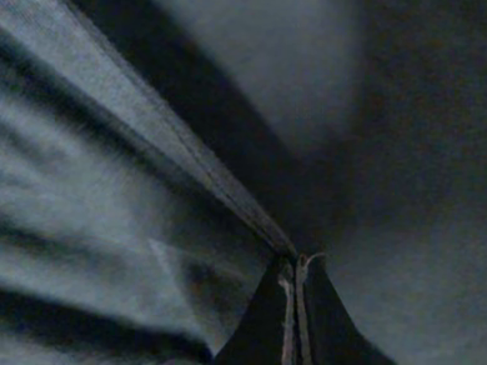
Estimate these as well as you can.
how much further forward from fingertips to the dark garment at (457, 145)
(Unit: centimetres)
4.8 centimetres.
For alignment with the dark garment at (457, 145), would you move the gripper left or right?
Right.
